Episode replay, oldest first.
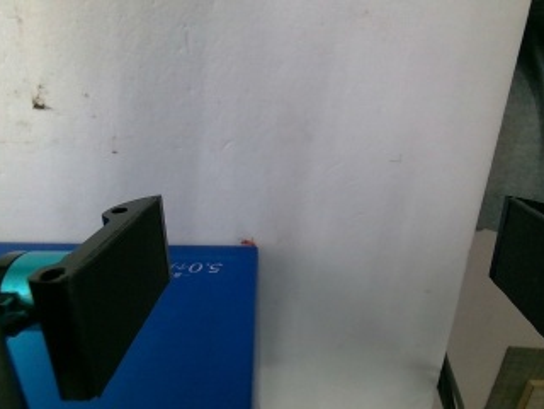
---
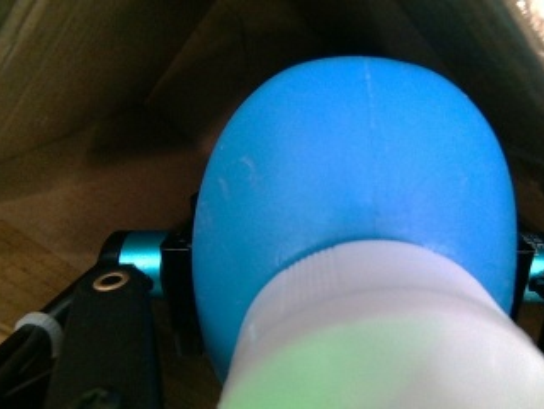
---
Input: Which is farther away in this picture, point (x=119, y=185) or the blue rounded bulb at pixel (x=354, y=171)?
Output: point (x=119, y=185)
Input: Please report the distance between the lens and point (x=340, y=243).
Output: 0.071 m
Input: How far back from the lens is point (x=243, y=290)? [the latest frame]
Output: 0.077 m
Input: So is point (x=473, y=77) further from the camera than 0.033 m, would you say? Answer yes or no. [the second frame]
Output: yes
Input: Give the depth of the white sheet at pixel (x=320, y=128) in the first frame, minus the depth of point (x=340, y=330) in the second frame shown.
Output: 0.154 m
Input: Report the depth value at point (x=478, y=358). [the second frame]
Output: 0.047 m
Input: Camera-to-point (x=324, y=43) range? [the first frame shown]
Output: 0.192 m
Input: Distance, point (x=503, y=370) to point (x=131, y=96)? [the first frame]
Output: 1.329 m
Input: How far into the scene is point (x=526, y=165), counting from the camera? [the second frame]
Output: 0.073 m
